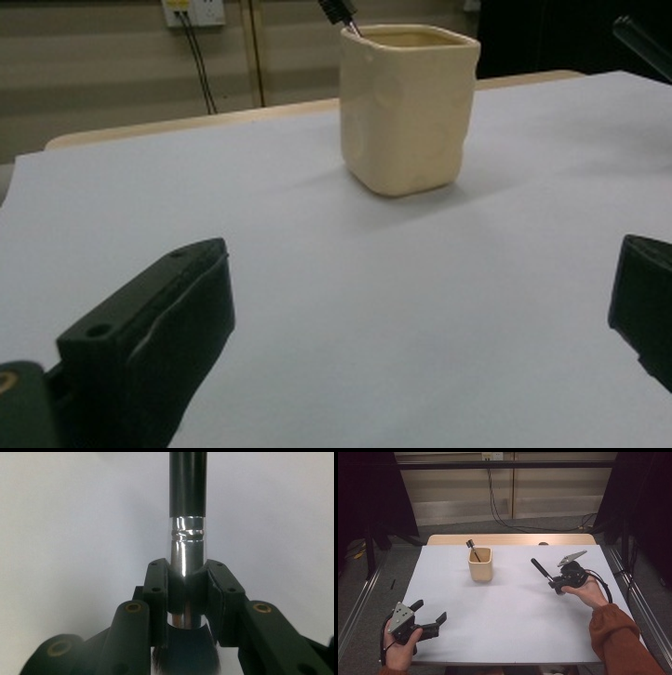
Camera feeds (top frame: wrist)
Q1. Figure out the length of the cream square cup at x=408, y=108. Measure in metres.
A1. 0.134 metres.

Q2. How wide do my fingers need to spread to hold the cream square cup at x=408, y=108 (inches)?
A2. 3.7 inches.

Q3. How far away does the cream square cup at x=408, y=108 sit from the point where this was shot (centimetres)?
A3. 26.8 centimetres.

